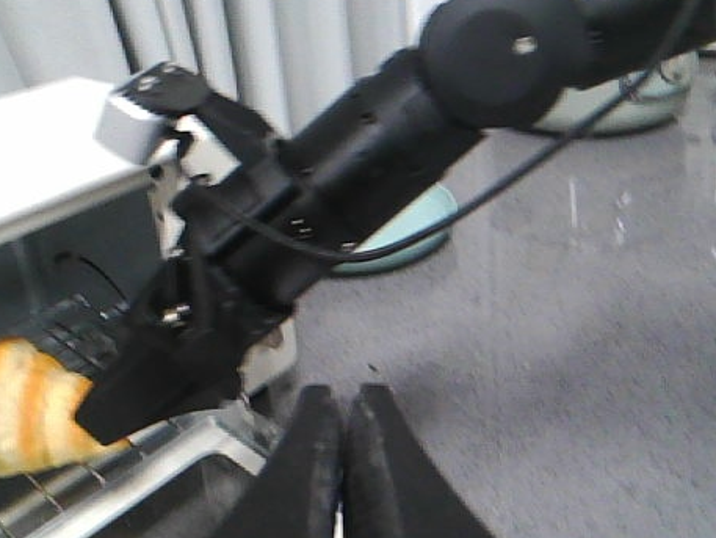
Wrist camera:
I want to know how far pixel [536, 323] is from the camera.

56.9 cm

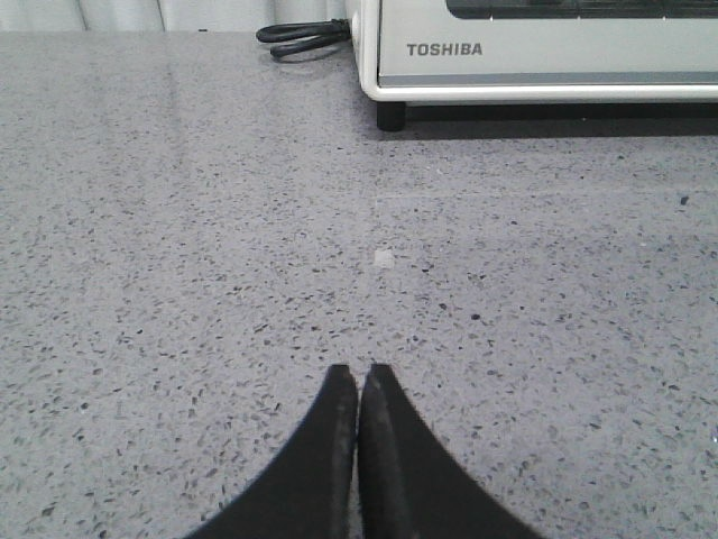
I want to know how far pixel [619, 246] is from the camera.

22.8 cm

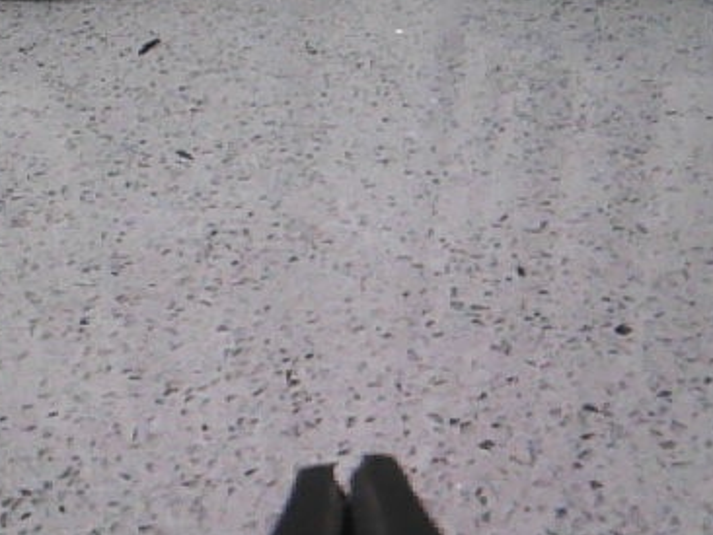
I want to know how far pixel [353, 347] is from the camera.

19.8 cm

